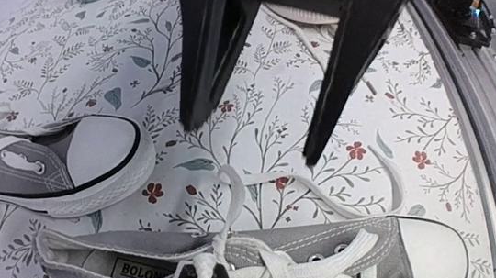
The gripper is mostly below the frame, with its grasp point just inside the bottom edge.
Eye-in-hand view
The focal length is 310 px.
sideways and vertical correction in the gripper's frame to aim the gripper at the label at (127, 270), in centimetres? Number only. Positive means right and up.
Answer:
(-3.8, -4.3)
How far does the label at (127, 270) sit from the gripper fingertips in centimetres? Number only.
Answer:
6.6
